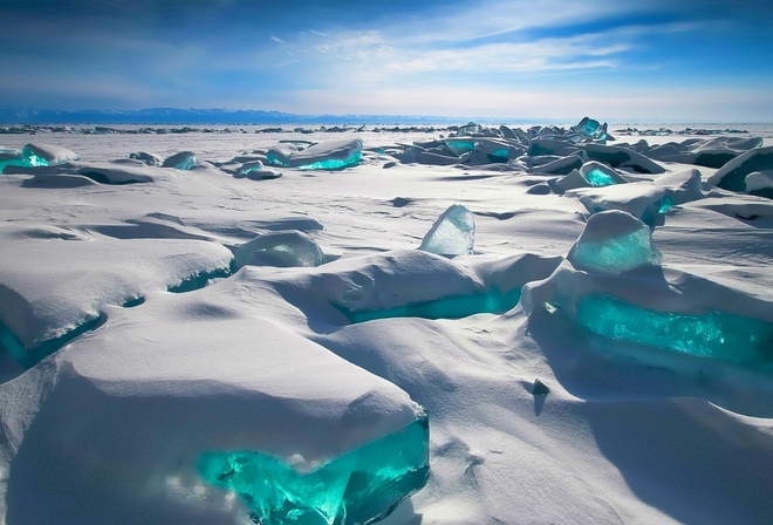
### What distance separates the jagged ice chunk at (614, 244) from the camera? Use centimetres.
316.8 cm or so.

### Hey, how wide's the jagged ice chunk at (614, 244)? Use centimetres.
About 44.9 cm, judging by the image.

